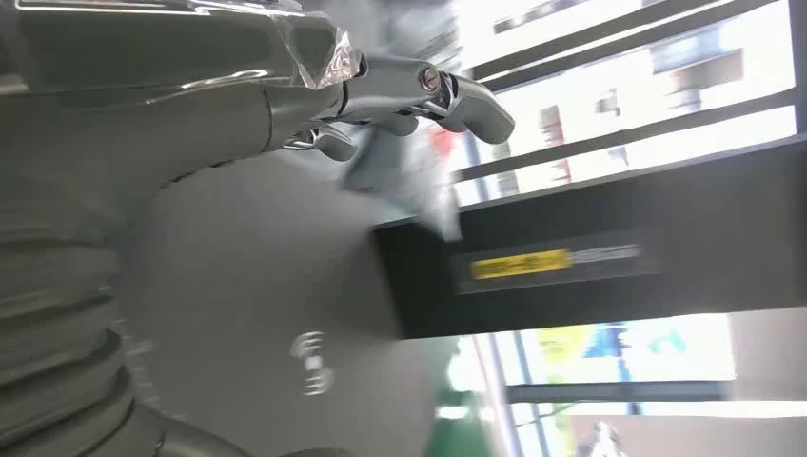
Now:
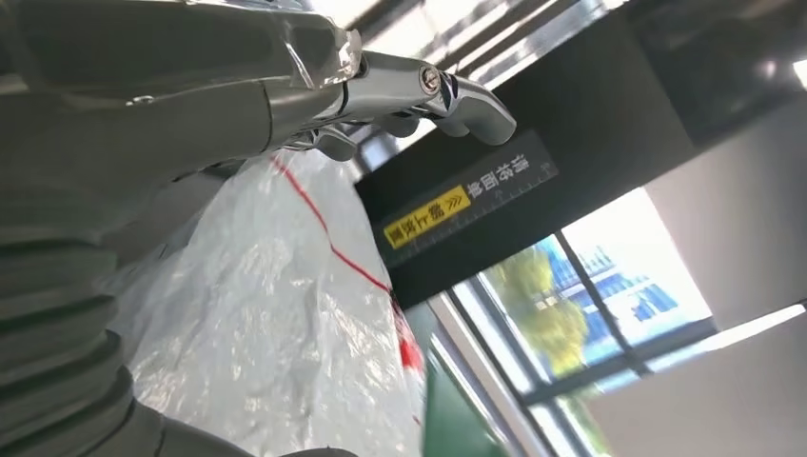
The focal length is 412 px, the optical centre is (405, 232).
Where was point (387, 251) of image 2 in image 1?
[475, 279]
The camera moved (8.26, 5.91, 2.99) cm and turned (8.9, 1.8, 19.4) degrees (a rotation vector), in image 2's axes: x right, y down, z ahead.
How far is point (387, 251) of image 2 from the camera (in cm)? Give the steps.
In image 1: (475, 279)
Lens distortion: small
Without the rotation = (475, 279) rotated by (-8.9, -1.8, -19.4) degrees = (486, 319)
Parallax in x = 486 - 387 = 99 px
Pixels from centre = 486 - 405 = 81 px
Depth = (focal length · move right - pixels from centre · move ahead) / parallax = (412 · 8.26 - 81 · 2.99) / 99 = (3403.12 - 242.19) / 99 = 3160.93 / 99 = 31.9 cm
